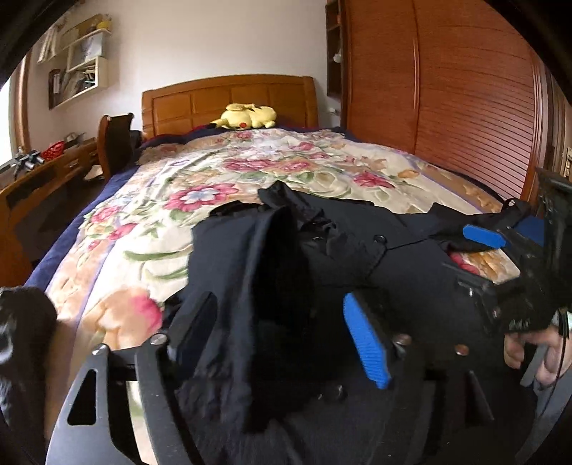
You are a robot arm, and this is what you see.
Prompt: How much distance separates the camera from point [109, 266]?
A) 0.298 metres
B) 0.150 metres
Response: A

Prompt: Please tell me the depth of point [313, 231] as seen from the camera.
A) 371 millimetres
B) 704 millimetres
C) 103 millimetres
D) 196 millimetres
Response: A

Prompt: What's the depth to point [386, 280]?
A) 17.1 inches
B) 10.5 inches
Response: B

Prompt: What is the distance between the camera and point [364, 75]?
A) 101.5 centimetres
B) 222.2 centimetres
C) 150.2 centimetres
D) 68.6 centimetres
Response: A

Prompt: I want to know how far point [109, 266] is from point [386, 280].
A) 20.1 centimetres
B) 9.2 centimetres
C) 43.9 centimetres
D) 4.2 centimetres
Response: C

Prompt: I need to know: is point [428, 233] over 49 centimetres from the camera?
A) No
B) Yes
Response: A

